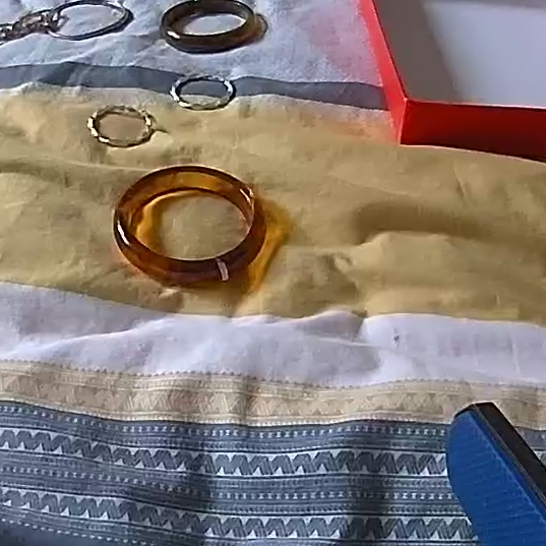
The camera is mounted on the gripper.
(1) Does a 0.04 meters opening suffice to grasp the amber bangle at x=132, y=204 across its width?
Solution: No.
